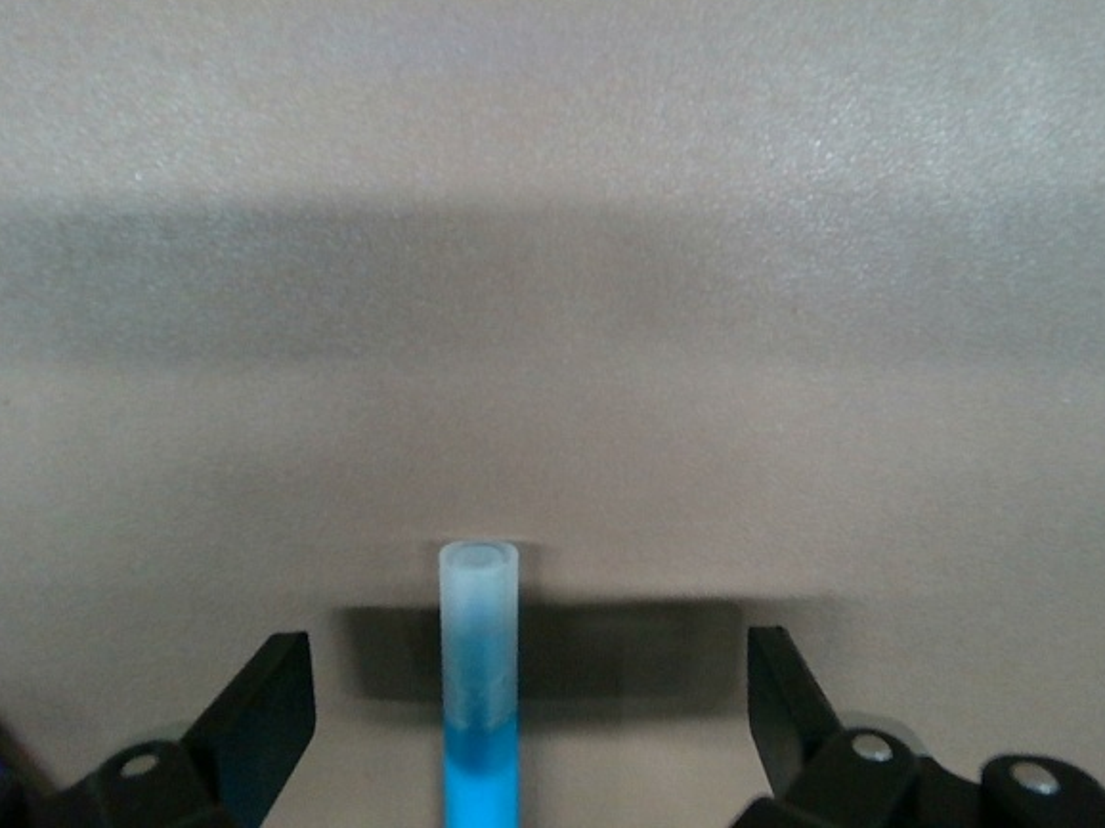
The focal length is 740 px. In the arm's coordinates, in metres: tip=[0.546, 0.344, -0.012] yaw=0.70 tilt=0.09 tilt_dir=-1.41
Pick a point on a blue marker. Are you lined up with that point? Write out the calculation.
Blue marker: at (480, 570)
Where the gripper would land: (531, 641)
Error right in the picture: about -0.008 m
Error up in the picture: about 0.025 m
Picture right, in the arm's axes = (cos(yaw), sin(yaw)) = (cos(0.70), sin(0.70)) = (0.765, 0.644)
Picture up, in the arm's axes = (-sin(yaw), cos(yaw)) = (-0.644, 0.765)
Move = error right * picture right + error up * picture up = -0.008 * (0.765, 0.644) + 0.025 * (-0.644, 0.765) = (-0.022, 0.014) m
New position = tip + move = (0.546, 0.344) + (-0.022, 0.014) = (0.524, 0.358) m
Length of the move = sqrt((-0.022)^2 + 0.014^2) = 0.026 m
Lined up (within 0.02 m)? 0.026 >= 0.02, so no
